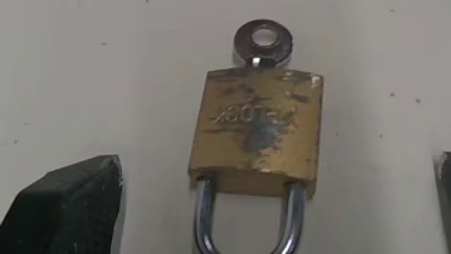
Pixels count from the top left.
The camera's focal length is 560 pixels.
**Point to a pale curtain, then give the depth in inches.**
not in view

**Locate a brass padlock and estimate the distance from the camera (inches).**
<254, 135>, 4.0 inches

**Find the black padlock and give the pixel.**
not visible

